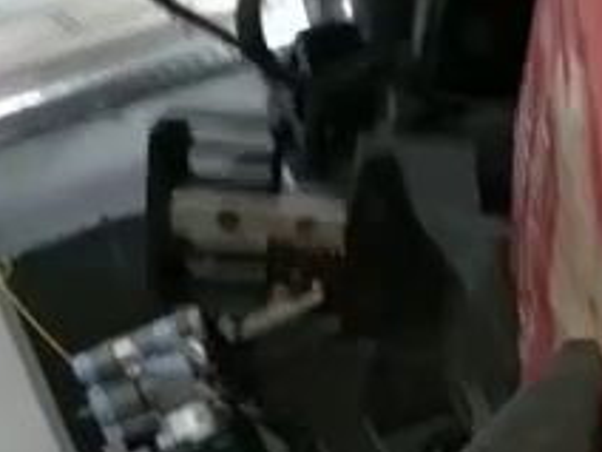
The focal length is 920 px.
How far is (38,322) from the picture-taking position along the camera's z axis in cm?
481.8

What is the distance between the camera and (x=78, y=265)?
189.37 inches

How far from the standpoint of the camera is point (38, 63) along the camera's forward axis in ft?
15.990

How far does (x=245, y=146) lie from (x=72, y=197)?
5.043 metres

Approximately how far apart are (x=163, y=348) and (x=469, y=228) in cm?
247.8

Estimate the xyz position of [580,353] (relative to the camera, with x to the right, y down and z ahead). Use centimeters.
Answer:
(3.0, 1.4, 9.5)

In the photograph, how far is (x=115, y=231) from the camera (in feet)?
15.669

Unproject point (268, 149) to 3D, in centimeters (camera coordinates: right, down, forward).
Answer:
(-0.7, -2.0, 25.3)

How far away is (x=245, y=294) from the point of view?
263 mm

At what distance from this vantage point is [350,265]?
24.0 centimetres

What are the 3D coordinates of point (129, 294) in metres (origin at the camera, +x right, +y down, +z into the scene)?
(-0.778, 0.324, 4.772)

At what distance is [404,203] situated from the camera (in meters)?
0.227

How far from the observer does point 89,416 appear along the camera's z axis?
8.777ft

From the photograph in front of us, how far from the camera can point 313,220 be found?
0.812 feet
